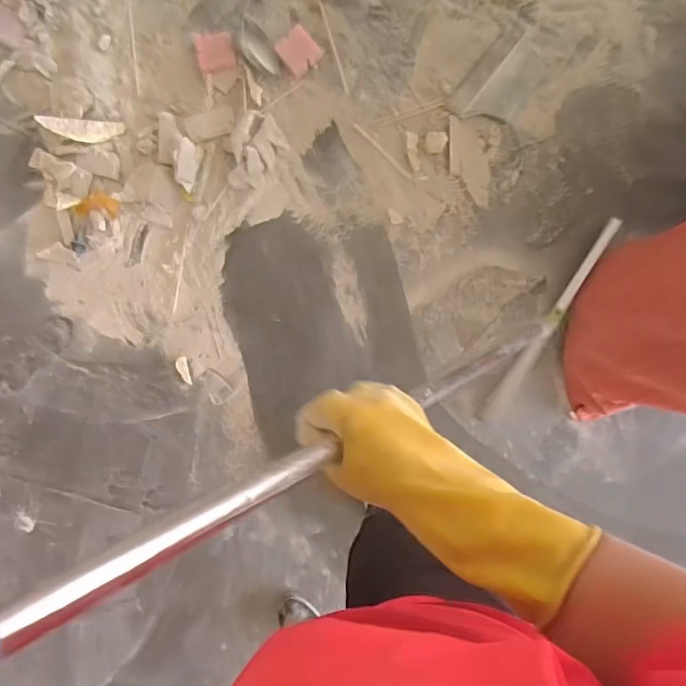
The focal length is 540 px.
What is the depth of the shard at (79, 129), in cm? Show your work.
Endpoints: (34, 121), (125, 129)
Physical size ≈ 18.7 cm
Apparent size = √((125 − 34)² + (129 − 121)²) = 91 px
Distance from the camera = focal length × physical size ÷ apparent size = 540 × 18.7 ÷ 91 = 111.0 cm
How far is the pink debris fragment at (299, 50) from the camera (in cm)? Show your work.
Endpoints: (284, 36), (312, 68)
Physical size ≈ 8.3 cm
Apparent size = √((312 − 284)² + (68 − 36)²) = 43 px
Distance from the camera = focal length × physical size ÷ apparent size = 540 × 8.3 ÷ 43 = 104.2 cm
